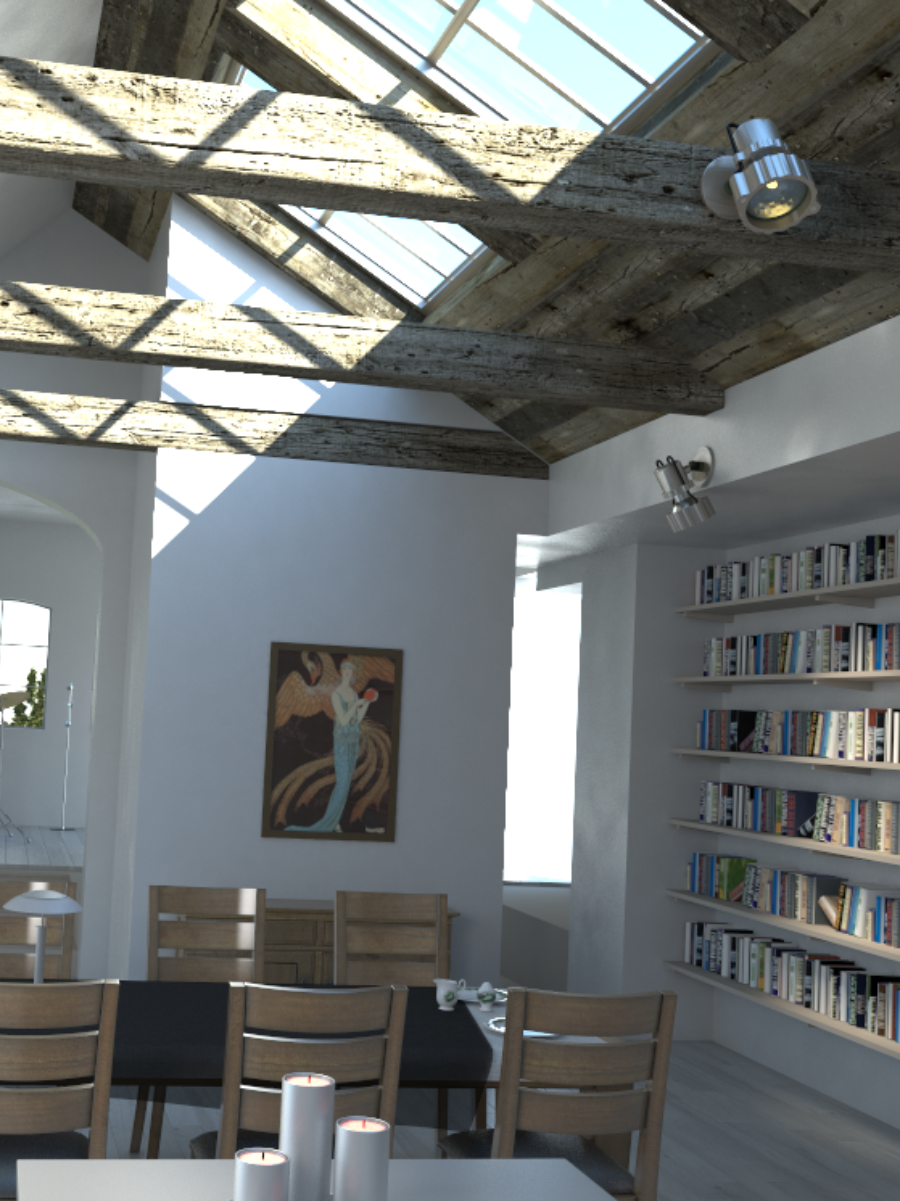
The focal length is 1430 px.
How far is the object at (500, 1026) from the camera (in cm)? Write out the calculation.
Edge pixels: (487, 1027), (556, 1035)
Real size ≈ 21.9 cm
Size in the image = √((556 − 487)² + (1035 − 1027)²) = 69 px
Depth = focal length × real size / size in the image = 1430 × 21.9 / 69 = 453.9 cm
